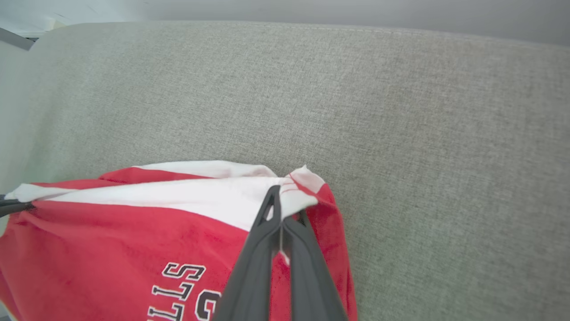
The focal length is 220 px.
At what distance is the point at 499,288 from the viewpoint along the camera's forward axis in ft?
0.280

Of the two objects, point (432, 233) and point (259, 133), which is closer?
point (432, 233)

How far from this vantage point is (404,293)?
10.0 centimetres

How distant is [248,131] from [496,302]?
0.516 feet

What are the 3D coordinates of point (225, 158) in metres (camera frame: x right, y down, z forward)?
(-0.041, -0.014, 0.158)

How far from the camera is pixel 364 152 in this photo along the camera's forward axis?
4.67 inches

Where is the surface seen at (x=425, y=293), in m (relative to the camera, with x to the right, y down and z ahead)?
(0.065, 0.053, 0.096)

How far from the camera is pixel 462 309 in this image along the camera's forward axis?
0.090 metres

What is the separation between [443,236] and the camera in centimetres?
9.7

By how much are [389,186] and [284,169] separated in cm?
6.1

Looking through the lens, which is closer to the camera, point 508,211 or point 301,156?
point 508,211

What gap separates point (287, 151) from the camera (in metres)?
0.138

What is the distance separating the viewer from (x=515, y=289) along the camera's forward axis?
8.3cm

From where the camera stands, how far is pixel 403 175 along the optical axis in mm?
108

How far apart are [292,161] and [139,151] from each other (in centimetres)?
15.3

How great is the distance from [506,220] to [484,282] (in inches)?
1.11

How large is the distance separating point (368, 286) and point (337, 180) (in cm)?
5.6

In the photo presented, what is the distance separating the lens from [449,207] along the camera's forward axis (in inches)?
3.88

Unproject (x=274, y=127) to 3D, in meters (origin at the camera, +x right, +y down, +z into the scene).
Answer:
(-0.005, -0.033, 0.145)

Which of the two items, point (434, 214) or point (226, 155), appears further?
point (226, 155)
